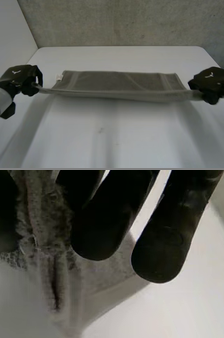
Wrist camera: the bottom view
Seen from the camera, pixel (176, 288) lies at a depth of 496 millimetres.
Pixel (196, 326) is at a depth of 487 millimetres.
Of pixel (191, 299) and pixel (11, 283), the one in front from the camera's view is pixel (11, 283).
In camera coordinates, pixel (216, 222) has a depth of 702 millimetres.
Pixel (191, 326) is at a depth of 479 millimetres.
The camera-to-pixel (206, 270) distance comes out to 583 millimetres.
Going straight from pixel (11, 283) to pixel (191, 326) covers 278 millimetres.
